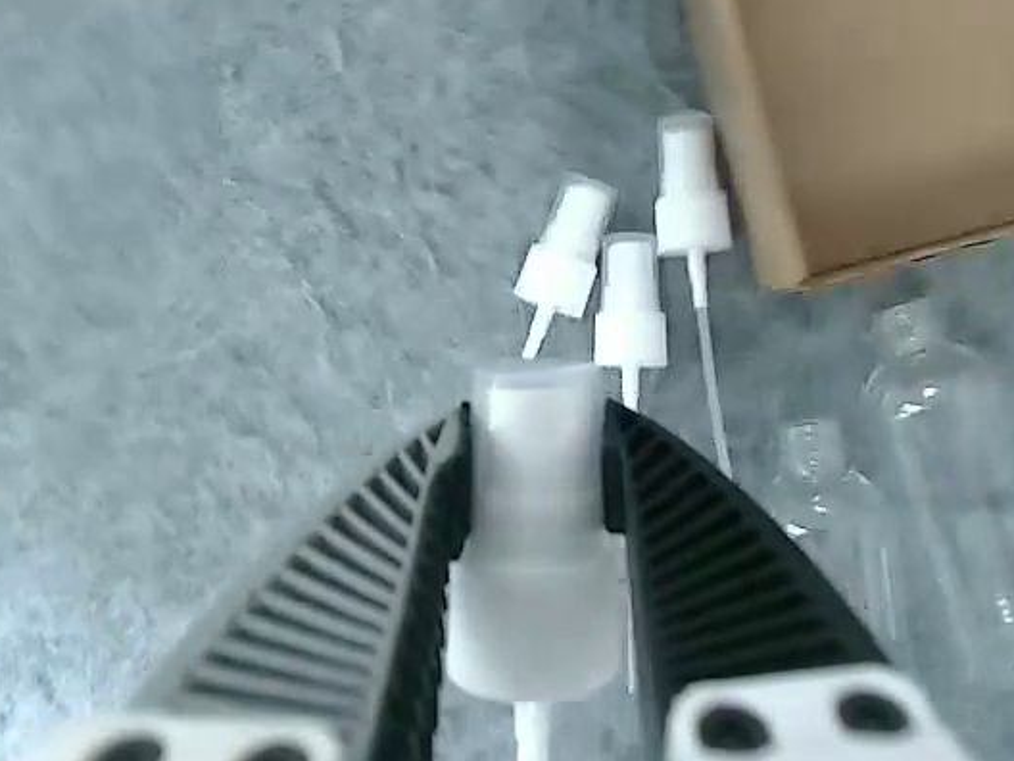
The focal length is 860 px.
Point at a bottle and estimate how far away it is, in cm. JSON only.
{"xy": [824, 504], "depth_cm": 28.0}
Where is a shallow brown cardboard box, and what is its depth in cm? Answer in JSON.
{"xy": [953, 58], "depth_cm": 26.8}
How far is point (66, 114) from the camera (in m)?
0.30
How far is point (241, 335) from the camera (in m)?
0.29
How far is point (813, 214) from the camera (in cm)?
27.7
